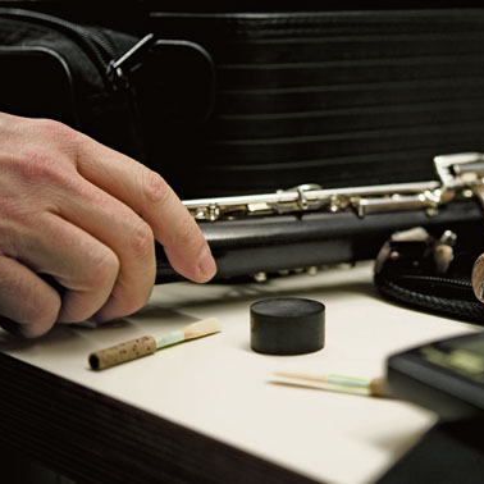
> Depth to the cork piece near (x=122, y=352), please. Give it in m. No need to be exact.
around 0.49 metres
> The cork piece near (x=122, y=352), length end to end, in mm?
around 28 millimetres
